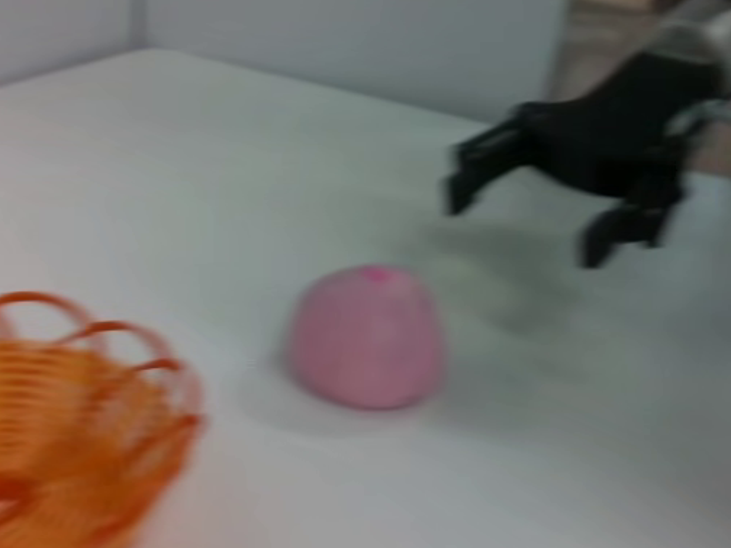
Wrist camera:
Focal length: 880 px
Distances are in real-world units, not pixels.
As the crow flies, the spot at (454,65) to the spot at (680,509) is 21 inches.
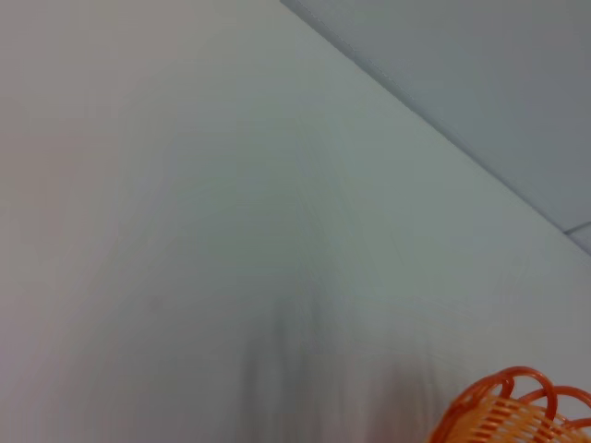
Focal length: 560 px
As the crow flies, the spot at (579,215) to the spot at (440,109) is 7 inches.
